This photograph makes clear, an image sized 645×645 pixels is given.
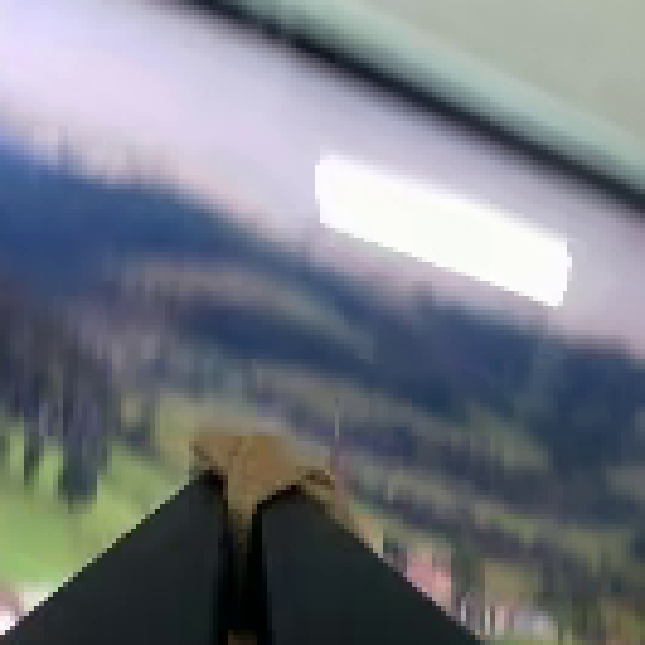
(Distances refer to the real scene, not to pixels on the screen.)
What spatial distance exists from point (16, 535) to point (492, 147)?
65.9cm

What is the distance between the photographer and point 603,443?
0.97 metres

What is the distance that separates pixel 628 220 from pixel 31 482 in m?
0.73

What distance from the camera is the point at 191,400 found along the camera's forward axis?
31.21 inches

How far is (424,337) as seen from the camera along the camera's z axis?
939 millimetres

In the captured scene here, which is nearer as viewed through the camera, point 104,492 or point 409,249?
point 104,492

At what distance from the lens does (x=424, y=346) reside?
934 mm

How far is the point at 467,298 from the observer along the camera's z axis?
1.00 m

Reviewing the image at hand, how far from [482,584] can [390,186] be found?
36.8cm

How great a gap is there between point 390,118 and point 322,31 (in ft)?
0.34

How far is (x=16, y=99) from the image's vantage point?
0.85 m

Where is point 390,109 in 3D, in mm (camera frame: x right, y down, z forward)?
(63, -199, 1094)

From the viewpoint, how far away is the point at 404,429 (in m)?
0.87

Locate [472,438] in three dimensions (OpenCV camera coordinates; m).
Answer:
(0.113, 0.088, 0.899)

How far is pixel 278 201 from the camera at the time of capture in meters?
0.94

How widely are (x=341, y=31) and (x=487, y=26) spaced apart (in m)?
0.16

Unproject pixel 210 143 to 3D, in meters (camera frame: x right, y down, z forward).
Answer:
(-0.090, -0.146, 0.938)

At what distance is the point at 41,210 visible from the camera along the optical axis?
0.81 m

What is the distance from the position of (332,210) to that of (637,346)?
31.8 centimetres
